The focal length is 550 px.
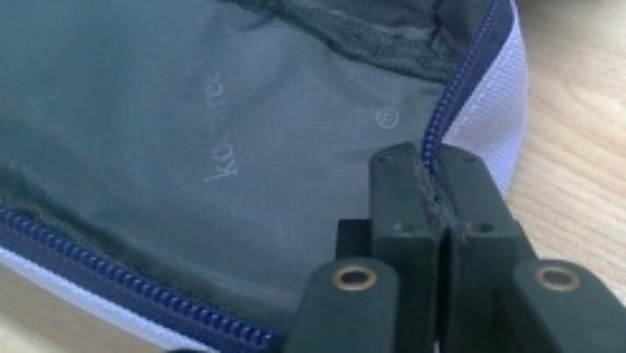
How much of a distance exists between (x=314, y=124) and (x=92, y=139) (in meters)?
0.061

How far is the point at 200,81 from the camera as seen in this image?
0.164 metres

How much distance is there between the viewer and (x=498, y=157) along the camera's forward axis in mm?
124

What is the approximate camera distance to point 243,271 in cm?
11.3

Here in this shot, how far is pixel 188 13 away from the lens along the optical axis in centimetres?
18.0

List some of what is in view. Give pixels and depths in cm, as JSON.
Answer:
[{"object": "pouch", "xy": [155, 84], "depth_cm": 16.7}]

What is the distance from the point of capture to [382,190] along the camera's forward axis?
3.40 inches

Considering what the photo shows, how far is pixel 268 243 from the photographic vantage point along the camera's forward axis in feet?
0.382

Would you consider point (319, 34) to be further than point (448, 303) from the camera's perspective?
Yes

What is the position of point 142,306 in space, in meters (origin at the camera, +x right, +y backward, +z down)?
(-0.029, -0.100, 0.023)

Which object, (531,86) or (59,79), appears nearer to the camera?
(531,86)

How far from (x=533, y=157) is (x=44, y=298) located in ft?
0.422

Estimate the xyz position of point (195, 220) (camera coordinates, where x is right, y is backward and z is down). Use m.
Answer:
(-0.025, -0.126, 0.010)

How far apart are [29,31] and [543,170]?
0.540ft

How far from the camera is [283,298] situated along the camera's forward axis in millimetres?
104

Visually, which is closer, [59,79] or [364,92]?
[364,92]

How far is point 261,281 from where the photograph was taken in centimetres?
10.9

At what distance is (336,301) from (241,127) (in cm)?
8.8
